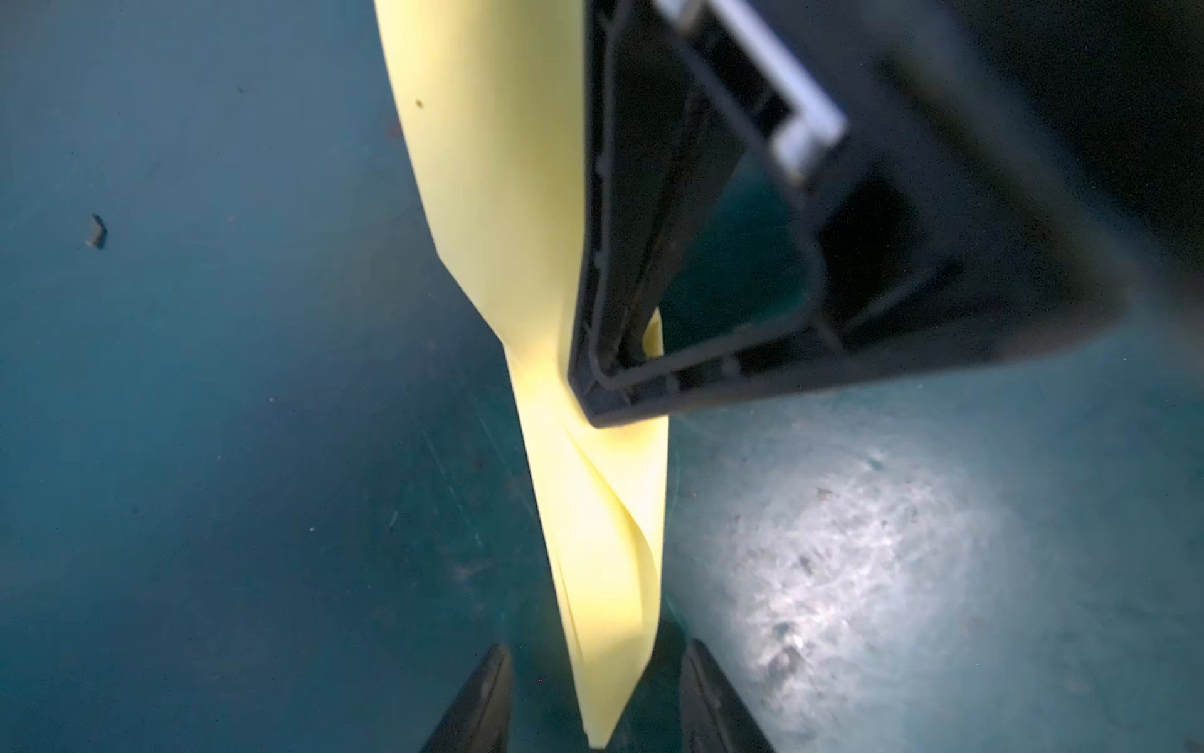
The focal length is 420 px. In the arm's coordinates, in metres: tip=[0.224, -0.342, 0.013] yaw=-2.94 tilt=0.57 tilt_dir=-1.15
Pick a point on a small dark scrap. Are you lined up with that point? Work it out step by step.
Small dark scrap: pixel (98, 239)
Going straight down, the gripper lands at: (596, 623)
Error right in the image ≈ -0.154 m
Error up in the image ≈ 0.098 m
Image right, in the arm's axes = (cos(yaw), sin(yaw)) = (cos(-2.94), sin(-2.94)) = (-0.980, -0.200)
Image up, in the arm's axes = (-sin(yaw), cos(yaw)) = (0.200, -0.980)
Move = error right * image right + error up * image up = -0.154 * (-0.980, -0.200) + 0.098 * (0.200, -0.980) = (0.171, -0.065) m
New position = tip + move = (0.224, -0.342) + (0.171, -0.065) = (0.395, -0.407) m
Length of the move = sqrt(0.171^2 + (-0.065)^2) = 0.183 m
Lined up (within 0.02 m)? 0.183 >= 0.02, so no
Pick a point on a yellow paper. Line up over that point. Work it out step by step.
Yellow paper: pixel (491, 192)
Going straight down, the gripper lands at: (596, 623)
Error right in the image ≈ -0.027 m
Error up in the image ≈ 0.099 m
Image right, in the arm's axes = (cos(yaw), sin(yaw)) = (cos(-2.94), sin(-2.94)) = (-0.980, -0.200)
Image up, in the arm's axes = (-sin(yaw), cos(yaw)) = (0.200, -0.980)
Move = error right * image right + error up * image up = -0.027 * (-0.980, -0.200) + 0.099 * (0.200, -0.980) = (0.046, -0.092) m
New position = tip + move = (0.224, -0.342) + (0.046, -0.092) = (0.270, -0.434) m
Length of the move = sqrt(0.046^2 + (-0.092)^2) = 0.103 m
Already lined up (within 0.02 m)? 0.103 >= 0.02, so no
